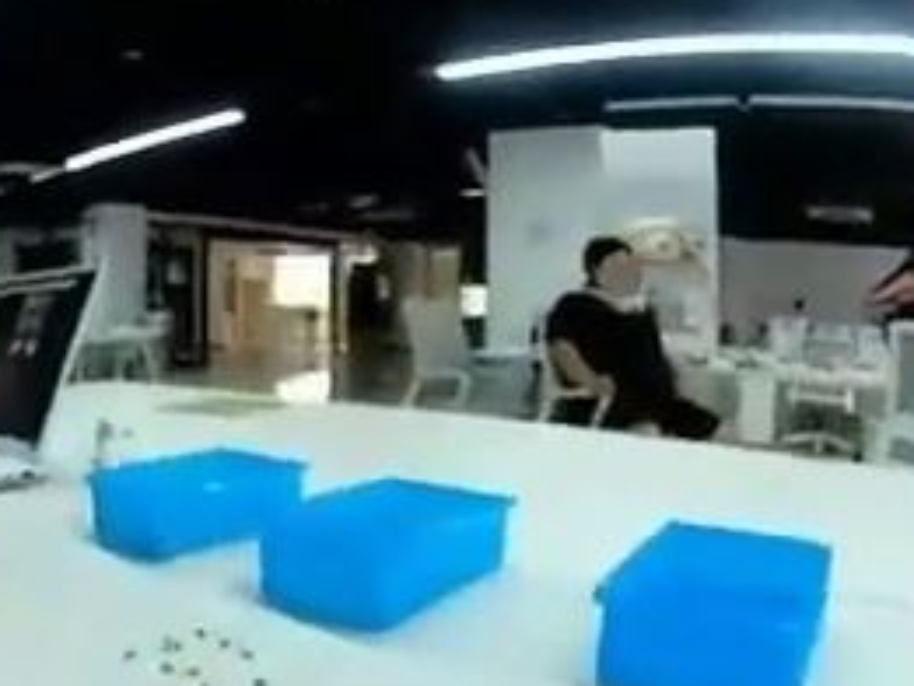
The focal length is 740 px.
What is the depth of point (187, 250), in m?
4.757
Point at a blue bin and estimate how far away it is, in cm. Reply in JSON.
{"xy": [369, 554], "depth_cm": 42.9}
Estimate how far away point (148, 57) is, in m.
3.949
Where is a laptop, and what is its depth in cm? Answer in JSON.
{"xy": [19, 344], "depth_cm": 86.7}
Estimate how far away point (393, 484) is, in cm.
60.1
